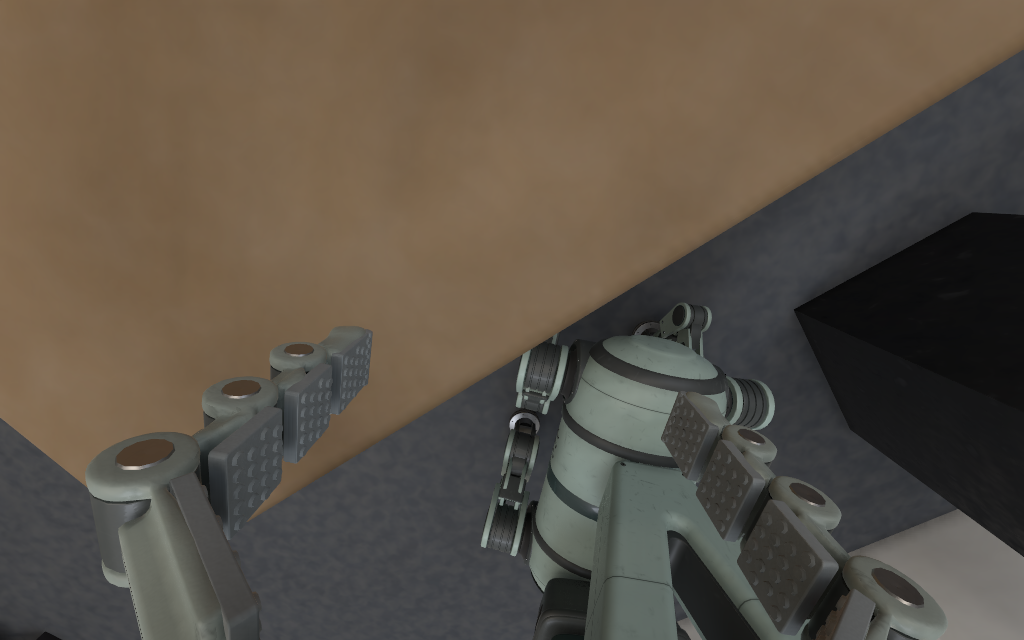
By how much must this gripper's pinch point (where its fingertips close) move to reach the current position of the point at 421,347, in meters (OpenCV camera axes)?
(-0.061, -0.008, 0.095)

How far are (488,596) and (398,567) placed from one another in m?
0.346

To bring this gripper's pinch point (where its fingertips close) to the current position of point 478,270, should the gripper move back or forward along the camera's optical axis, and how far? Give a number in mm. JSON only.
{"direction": "forward", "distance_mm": 78}

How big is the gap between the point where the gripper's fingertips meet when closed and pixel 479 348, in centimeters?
9.7

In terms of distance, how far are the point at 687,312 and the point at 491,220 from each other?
740 mm

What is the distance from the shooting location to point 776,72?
19.0 cm

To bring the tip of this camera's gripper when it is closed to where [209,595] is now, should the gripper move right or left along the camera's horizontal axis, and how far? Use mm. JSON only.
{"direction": "left", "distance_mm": 44}

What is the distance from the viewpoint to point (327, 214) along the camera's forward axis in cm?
21.7

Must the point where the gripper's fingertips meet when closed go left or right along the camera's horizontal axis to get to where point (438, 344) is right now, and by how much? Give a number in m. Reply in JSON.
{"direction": "left", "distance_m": 0.050}

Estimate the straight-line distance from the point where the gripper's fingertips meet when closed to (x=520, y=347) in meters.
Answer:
0.095

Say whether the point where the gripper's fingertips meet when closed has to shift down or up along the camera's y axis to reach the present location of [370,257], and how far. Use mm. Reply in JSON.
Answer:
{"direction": "up", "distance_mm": 62}

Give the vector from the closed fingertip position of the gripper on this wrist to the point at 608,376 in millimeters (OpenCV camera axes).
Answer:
(146, 63, 450)

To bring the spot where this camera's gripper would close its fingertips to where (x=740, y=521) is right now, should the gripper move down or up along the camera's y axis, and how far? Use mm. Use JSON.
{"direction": "down", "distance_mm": 30}

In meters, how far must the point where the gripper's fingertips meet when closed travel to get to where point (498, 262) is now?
0.097

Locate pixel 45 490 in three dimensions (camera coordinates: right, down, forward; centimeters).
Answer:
(-157.5, 57.6, 129.8)

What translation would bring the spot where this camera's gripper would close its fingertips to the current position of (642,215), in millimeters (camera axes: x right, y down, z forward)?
(68, -83, 66)

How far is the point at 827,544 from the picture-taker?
0.085 meters

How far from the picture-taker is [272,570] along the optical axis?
1392 millimetres

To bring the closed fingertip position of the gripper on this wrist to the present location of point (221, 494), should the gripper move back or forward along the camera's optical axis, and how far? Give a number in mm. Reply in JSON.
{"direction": "back", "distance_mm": 71}

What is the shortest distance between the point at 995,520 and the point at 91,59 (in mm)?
1404
